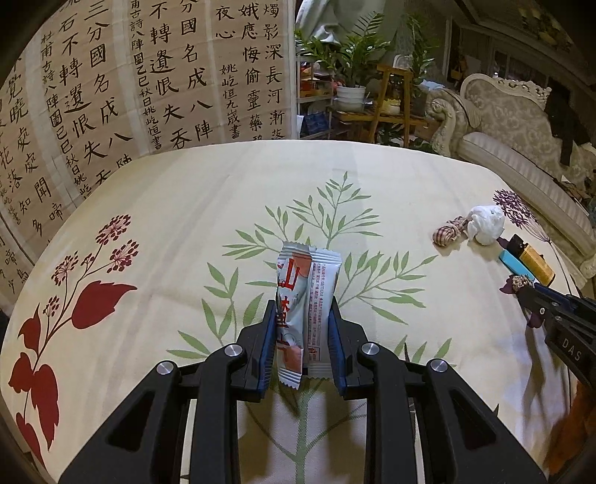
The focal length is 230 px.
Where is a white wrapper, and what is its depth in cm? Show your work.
Position in the image: (294, 259)
Endpoints: (277, 314), (304, 316)
Span in the image = √((304 - 277)² + (316 - 314)²) = 27 px
Physical span ≈ 1.3 cm
Distance = focal length · physical span / span in the image = 230 · 1.3 / 27 = 11.1 cm
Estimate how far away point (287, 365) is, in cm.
10.1
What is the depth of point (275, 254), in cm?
17.5
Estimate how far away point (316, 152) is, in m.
0.304
